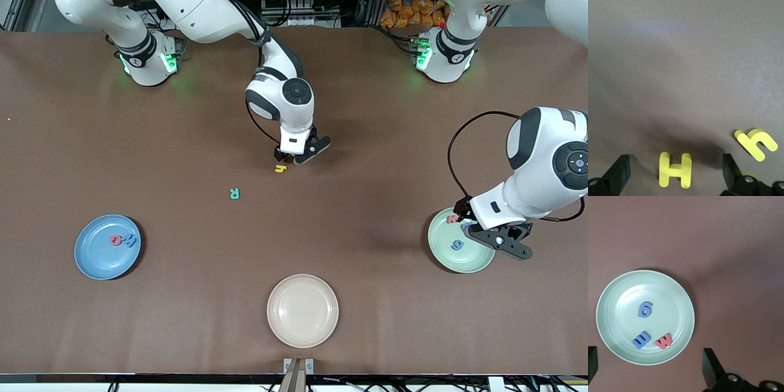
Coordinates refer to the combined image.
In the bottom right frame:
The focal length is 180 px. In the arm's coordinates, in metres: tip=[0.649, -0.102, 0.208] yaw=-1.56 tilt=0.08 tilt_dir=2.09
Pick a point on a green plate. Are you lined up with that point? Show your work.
Green plate: pixel (612, 314)
Spot straight below the gripper: (663, 306)
Error right in the picture ≈ -0.110 m
Error up in the picture ≈ -0.019 m
Picture right, in the arm's axes = (cos(yaw), sin(yaw)) = (cos(-1.56), sin(-1.56)) = (0.011, -1.000)
Picture up, in the arm's axes = (-sin(yaw), cos(yaw)) = (1.000, 0.011)
Move = error right * picture right + error up * picture up = -0.110 * (0.011, -1.000) + (-0.019) * (1.000, 0.011) = (-0.020, 0.110) m
New position = tip + move = (0.649, -0.102) + (-0.020, 0.110) = (0.629, 0.008) m
Distance to move = sqrt((-0.020)^2 + 0.110^2) = 0.112 m
Lined up (within 0.02 m)? 0.112 >= 0.02, so no
